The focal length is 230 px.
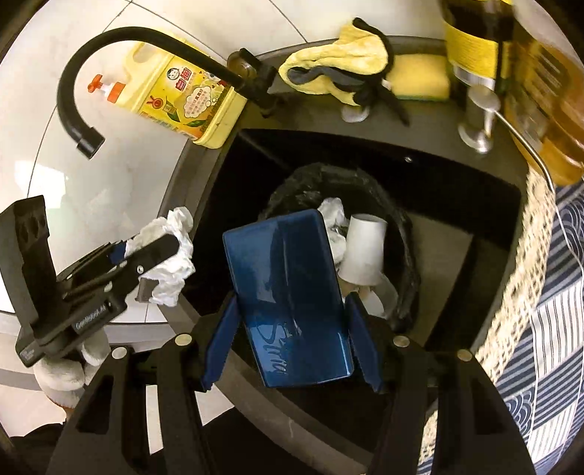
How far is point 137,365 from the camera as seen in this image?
6.1 centimetres

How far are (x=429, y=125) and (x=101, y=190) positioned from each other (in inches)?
18.53

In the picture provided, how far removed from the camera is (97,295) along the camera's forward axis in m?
0.096

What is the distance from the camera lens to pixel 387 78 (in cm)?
18.7

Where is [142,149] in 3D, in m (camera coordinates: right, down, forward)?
(-0.257, -0.153, 0.313)

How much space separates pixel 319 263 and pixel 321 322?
0.095 ft

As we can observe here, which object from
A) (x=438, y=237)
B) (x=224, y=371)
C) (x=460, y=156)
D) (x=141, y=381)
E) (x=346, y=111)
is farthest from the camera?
(x=438, y=237)

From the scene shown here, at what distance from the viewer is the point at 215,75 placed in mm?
226

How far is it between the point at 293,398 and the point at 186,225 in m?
0.220

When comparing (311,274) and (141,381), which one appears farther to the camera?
(311,274)

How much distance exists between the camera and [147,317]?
42.7cm

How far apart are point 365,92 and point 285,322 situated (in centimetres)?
24.3

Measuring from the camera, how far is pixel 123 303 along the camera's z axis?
111mm

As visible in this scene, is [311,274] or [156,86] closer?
[311,274]

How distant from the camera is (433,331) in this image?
0.289m

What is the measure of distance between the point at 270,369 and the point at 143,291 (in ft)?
1.359

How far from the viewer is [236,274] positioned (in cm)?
11.3

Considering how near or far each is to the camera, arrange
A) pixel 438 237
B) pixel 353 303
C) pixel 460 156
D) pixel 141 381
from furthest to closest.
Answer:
pixel 438 237 → pixel 460 156 → pixel 353 303 → pixel 141 381

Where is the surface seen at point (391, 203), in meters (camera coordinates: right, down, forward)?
(0.115, -0.040, 0.245)

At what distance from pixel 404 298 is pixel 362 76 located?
0.807 feet

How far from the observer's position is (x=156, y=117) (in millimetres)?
260

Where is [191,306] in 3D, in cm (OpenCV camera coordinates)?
(-16.6, 11.4, 33.9)

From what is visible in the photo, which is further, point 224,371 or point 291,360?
point 224,371
